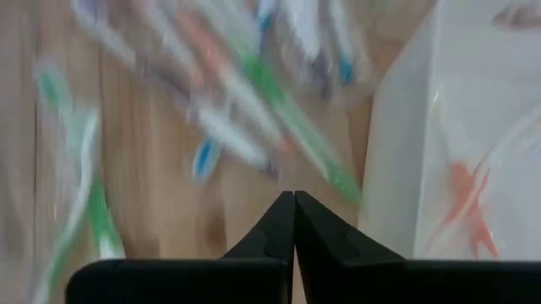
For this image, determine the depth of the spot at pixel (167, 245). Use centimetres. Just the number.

17.4

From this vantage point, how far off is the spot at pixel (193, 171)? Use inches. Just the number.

6.8

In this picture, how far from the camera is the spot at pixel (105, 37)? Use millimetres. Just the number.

185

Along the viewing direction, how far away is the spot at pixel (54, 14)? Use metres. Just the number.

0.190

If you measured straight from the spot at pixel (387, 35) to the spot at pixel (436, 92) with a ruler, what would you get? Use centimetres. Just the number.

5.2

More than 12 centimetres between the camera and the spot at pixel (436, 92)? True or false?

True.

